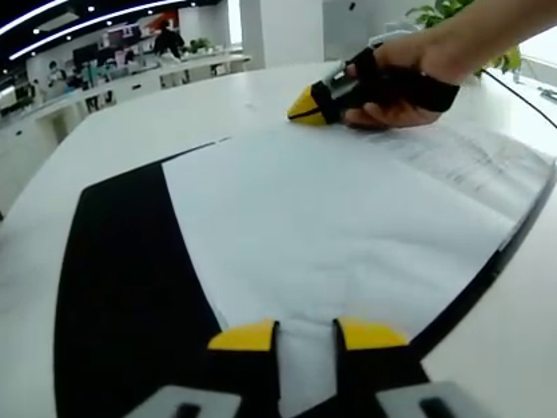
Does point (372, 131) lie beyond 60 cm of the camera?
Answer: no
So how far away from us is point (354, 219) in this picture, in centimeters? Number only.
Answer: 18.3
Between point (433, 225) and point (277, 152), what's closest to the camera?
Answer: point (433, 225)
